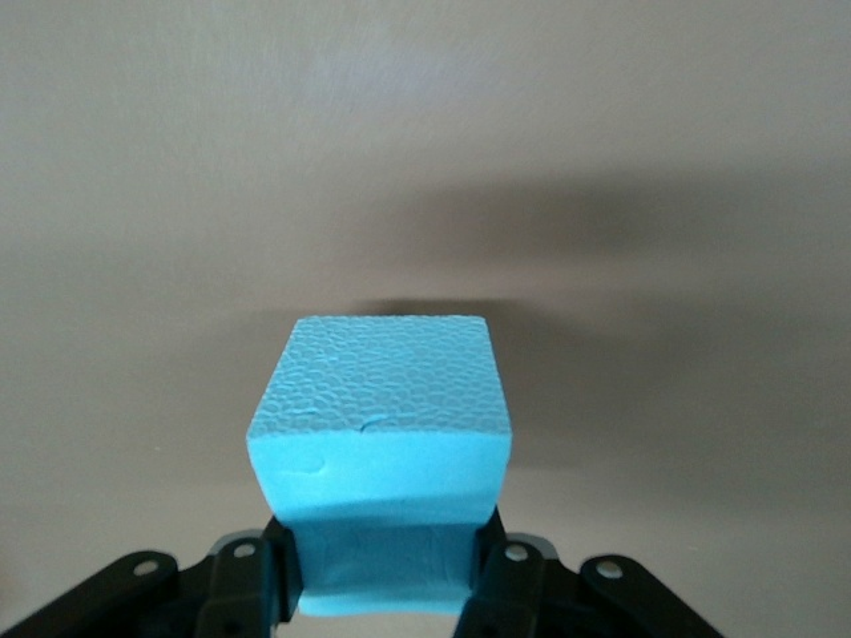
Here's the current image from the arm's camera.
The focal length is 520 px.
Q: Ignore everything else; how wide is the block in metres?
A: 0.057
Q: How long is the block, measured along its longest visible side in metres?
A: 0.083
